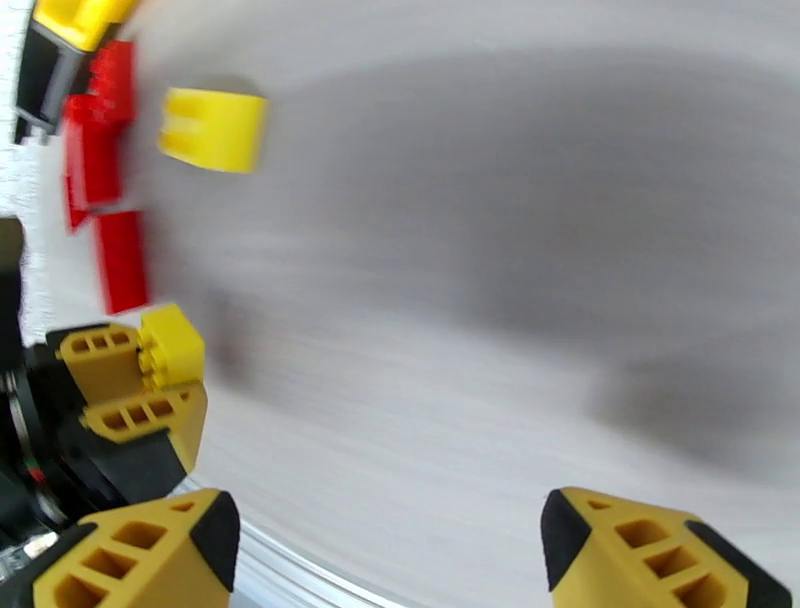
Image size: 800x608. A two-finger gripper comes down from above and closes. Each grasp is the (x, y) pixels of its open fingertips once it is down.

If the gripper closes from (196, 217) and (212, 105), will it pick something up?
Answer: No

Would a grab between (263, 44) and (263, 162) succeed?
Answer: No

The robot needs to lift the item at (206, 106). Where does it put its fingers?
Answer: [[206, 183], [227, 68]]

